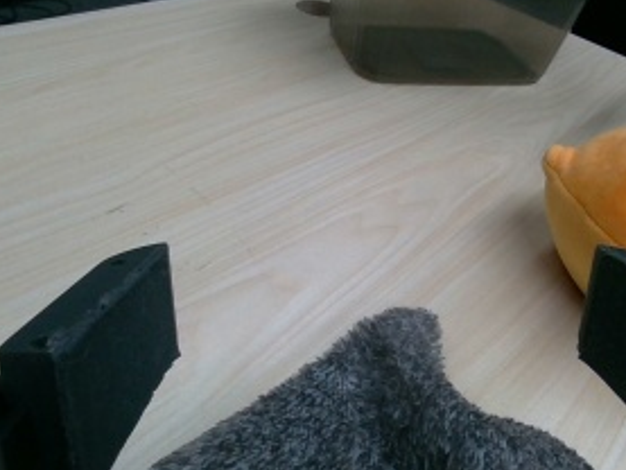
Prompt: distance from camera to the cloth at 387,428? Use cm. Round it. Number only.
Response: 18

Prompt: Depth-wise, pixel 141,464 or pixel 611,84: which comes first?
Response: pixel 141,464

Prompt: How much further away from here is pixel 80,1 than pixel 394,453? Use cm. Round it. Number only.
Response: 190

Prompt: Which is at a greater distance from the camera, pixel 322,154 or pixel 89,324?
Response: pixel 322,154

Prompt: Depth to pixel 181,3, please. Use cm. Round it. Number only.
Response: 50

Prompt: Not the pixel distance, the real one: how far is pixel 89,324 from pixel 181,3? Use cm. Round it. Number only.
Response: 51

